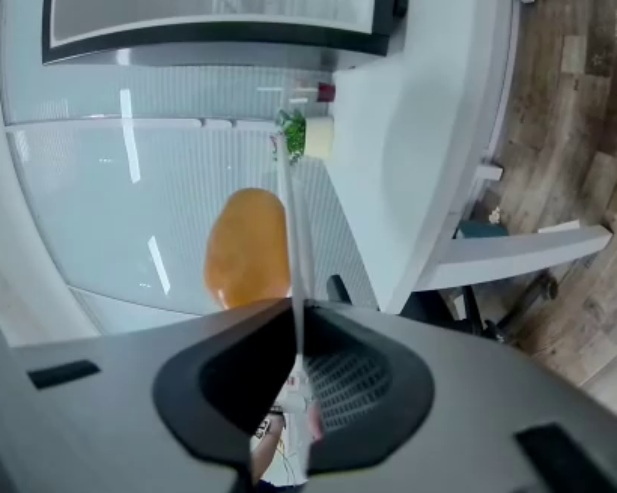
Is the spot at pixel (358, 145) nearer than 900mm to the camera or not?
yes
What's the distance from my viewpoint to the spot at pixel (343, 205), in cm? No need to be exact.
about 47cm
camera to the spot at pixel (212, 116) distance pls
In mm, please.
about 625mm
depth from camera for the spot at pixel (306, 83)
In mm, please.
about 525mm
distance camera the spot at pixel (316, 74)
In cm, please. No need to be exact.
about 52cm
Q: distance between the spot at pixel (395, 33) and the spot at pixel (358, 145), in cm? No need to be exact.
about 19cm
